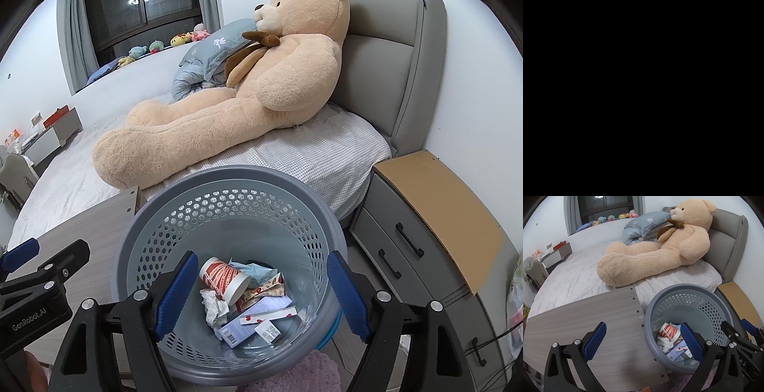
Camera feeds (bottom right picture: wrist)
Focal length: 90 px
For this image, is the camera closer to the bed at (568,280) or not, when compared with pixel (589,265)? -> Yes.
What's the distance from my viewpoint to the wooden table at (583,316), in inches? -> 9.7 inches.
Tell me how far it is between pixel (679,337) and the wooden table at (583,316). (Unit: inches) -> 15.2 inches.
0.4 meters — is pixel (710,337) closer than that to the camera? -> Yes.
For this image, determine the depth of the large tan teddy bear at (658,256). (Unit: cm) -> 48.7 centimeters.
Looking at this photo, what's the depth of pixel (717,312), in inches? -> 9.4 inches.
